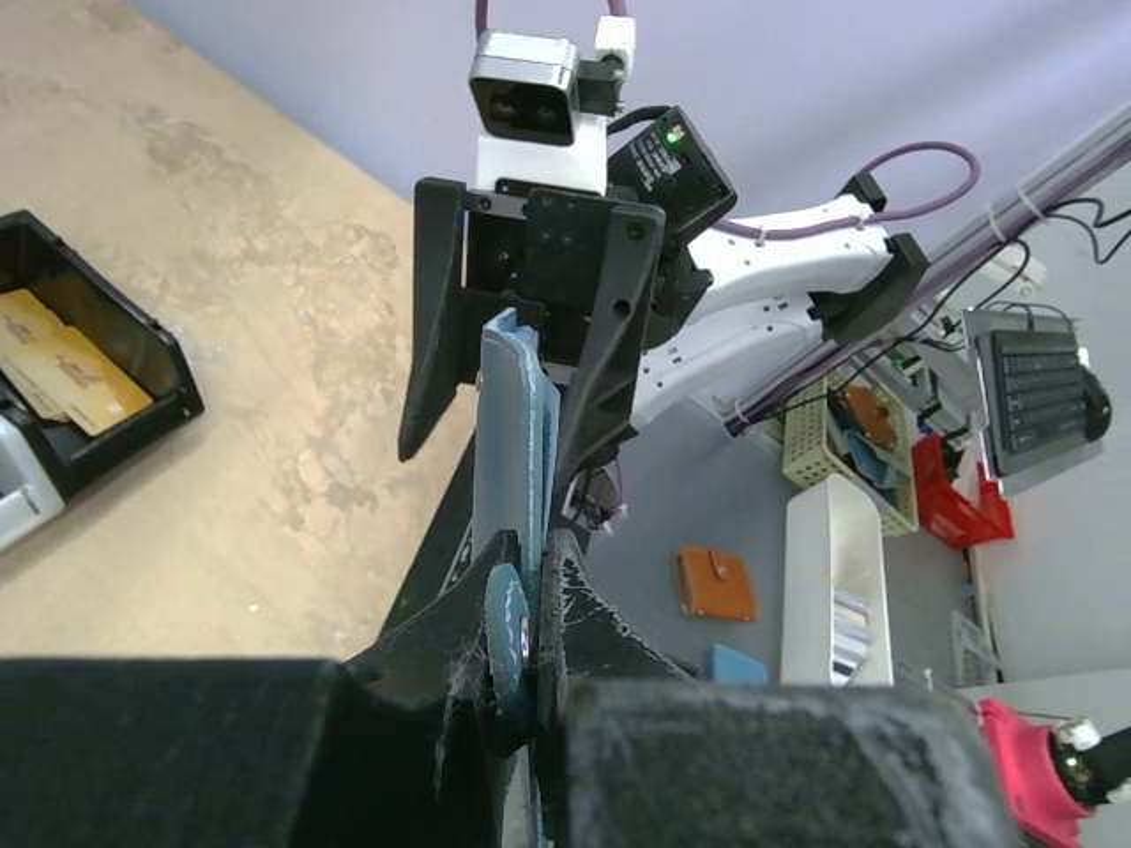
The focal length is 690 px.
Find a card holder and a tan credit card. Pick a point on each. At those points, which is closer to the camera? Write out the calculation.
Card holder: pixel (716, 590), depth ≈ 78.4 cm
Tan credit card: pixel (73, 371), depth ≈ 52.1 cm
Comparison: 52.1 < 78.4
Answer: tan credit card
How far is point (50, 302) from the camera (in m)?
0.53
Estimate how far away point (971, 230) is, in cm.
74.1
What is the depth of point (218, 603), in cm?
50.9
